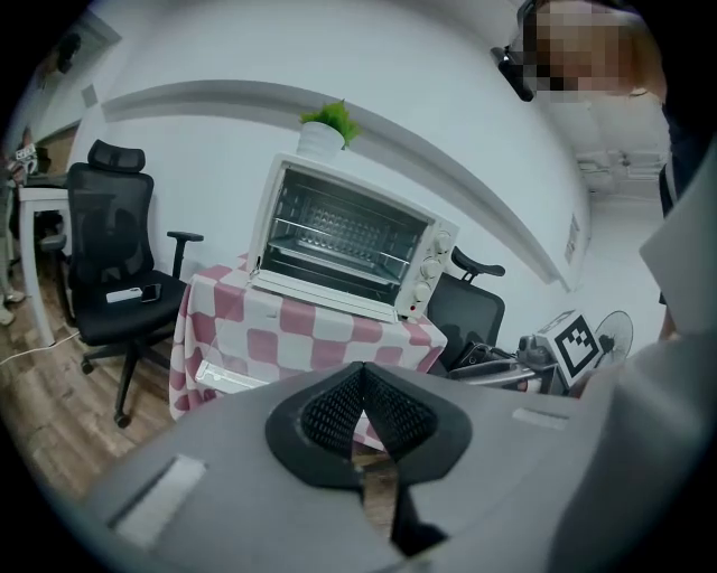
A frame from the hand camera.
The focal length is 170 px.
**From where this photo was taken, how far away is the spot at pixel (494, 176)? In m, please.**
about 0.746 meters

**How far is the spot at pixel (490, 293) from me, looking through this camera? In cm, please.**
about 89.2 centimeters

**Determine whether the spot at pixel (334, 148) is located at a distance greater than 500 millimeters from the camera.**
nope

